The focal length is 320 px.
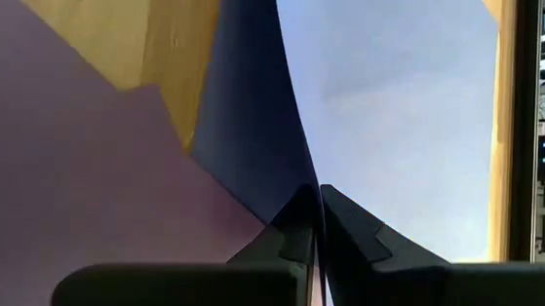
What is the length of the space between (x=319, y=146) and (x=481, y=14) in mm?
250

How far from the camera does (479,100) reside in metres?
0.274

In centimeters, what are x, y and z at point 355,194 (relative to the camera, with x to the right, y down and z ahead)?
(4.2, 2.1, 15.9)

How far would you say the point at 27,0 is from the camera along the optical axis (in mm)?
76

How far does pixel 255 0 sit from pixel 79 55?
0.064 meters

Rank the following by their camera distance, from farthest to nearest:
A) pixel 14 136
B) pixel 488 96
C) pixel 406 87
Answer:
pixel 488 96 > pixel 406 87 > pixel 14 136

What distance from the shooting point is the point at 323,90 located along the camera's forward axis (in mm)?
141

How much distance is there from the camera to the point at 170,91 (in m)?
0.098

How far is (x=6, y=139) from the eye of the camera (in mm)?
75

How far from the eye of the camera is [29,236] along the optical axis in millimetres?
78

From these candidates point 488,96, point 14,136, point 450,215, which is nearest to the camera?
point 14,136

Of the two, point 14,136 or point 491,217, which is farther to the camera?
point 491,217

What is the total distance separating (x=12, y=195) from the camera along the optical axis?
76 mm

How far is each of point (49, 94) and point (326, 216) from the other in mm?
77

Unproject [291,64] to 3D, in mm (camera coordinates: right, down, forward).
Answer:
(8, -36, 129)

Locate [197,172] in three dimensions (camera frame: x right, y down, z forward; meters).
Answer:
(-0.024, 0.006, 0.105)

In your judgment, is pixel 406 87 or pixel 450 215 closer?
pixel 406 87

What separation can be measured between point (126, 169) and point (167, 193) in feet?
0.047

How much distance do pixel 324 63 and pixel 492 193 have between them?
27.1 cm

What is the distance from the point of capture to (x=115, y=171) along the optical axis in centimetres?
8.9

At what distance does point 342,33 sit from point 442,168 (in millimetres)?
137

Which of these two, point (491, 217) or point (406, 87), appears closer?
point (406, 87)

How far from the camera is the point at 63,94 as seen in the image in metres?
0.081
